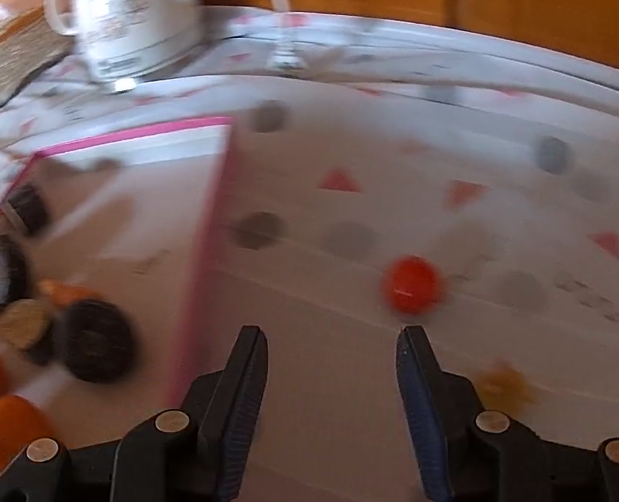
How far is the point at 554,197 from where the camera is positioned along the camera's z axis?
0.263 m

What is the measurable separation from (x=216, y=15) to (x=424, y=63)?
28.3cm

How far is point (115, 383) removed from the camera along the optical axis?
203mm

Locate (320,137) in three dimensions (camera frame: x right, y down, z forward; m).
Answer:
(0.008, -0.085, 0.323)

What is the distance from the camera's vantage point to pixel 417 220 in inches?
10.40

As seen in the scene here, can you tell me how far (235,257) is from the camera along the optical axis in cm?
25.4

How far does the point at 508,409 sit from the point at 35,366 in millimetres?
244

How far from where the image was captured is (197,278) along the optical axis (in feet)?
0.698

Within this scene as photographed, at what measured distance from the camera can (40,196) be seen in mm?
280

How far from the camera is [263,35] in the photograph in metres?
0.472

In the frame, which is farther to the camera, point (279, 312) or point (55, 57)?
point (55, 57)

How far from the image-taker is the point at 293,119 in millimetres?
335

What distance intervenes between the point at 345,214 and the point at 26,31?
1.972 feet

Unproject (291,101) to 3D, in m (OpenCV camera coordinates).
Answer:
(-0.015, -0.118, 0.335)

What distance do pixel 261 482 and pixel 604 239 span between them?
242 mm

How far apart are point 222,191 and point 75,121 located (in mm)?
254

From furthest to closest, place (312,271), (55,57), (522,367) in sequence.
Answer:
(55,57)
(312,271)
(522,367)

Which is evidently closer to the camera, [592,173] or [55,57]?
[592,173]

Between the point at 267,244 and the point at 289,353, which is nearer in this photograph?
the point at 289,353

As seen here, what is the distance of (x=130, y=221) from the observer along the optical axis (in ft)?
0.934

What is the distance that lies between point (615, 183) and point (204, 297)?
11.37 inches

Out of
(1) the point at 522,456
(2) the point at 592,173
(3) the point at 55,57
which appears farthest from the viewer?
(3) the point at 55,57

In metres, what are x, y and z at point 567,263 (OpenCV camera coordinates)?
(0.152, 0.010, 0.229)
